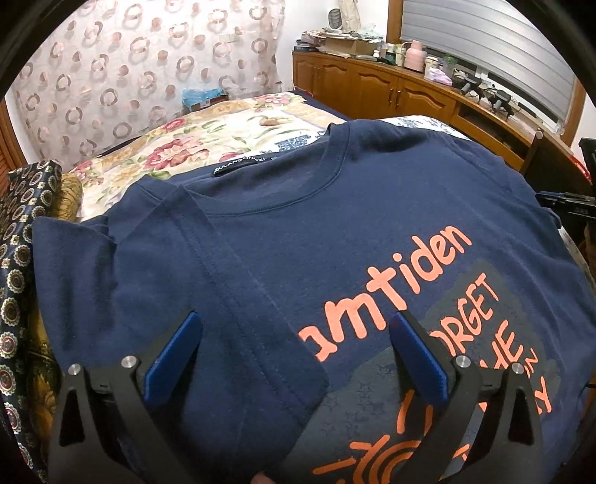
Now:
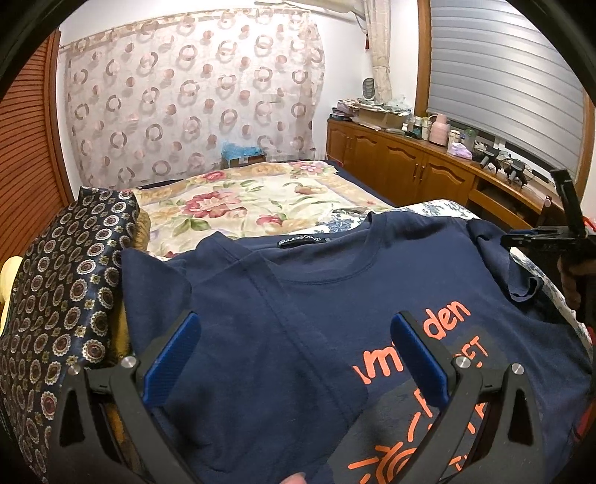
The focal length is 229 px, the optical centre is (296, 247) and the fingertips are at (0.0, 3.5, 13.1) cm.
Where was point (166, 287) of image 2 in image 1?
[78, 251]
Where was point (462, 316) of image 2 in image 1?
[461, 246]
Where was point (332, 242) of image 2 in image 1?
[279, 160]
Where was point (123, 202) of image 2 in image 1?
[39, 172]
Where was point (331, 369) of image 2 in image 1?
[269, 336]
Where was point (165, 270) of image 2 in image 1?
[76, 232]
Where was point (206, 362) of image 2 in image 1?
[127, 335]
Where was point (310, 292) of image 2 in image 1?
[249, 224]
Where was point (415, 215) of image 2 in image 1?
[387, 124]
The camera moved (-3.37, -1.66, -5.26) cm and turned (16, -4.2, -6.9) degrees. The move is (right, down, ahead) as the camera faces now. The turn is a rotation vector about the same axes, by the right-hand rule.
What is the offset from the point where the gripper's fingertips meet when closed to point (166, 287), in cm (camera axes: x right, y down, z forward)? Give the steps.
Same point in image 1: (78, 251)
Lens distortion: too large to triangulate
Depth ≈ 15.7 cm
Right of the camera ≈ -10.1 cm
Down from the camera ≈ 3.2 cm
From the fingertips = (right, down, depth) − fingertips = (-10.1, 3.2, 15.7) − (0.0, 3.5, 13.1) = (-10.1, -0.3, 2.6) cm
Is that point where the fingertips would close? no
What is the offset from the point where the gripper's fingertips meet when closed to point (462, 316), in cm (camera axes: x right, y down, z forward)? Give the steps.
Same point in image 1: (461, 246)
Lens distortion: too large to triangulate
Depth ≈ 17.8 cm
Right of the camera ≈ 16.8 cm
Down from the camera ≈ 7.0 cm
From the fingertips = (right, down, depth) − fingertips = (16.8, 7.0, 17.8) − (0.0, 3.5, 13.1) = (16.8, 3.5, 4.7) cm
Is that point where the fingertips would close? no
